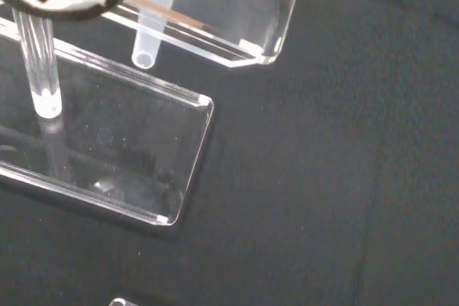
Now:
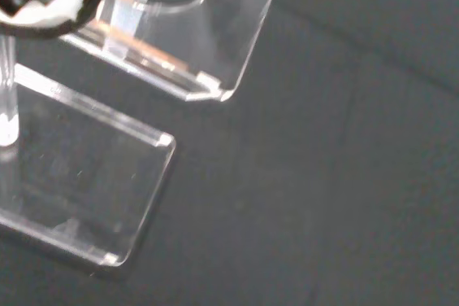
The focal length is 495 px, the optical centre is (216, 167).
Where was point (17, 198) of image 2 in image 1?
[67, 167]
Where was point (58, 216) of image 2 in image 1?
[107, 182]
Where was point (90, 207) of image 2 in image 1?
[137, 172]
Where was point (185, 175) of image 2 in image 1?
[227, 133]
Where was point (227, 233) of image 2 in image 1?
[272, 189]
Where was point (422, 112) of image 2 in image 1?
out of view
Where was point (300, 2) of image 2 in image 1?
out of view
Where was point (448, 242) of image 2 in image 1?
out of view
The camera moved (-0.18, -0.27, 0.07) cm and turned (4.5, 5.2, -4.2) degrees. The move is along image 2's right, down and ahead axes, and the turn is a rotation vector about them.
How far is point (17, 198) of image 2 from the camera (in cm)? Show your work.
Match in image 1: (67, 167)
Lens distortion: small
With the camera's turn undone = (67, 167) rotated by (-4.5, -5.2, 4.2) degrees = (15, 194)
Shift in y = 194 - 198 = -4 px, too small to triangulate
Depth by eye ~ 30.9 cm
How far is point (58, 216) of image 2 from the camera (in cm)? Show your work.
Match in image 1: (107, 182)
Lens distortion: small
With the camera's turn undone = (107, 182) rotated by (-4.5, -5.2, 4.2) degrees = (56, 212)
Shift in y = 212 - 216 = -4 px, too small to triangulate
Depth by eye ~ 31.3 cm
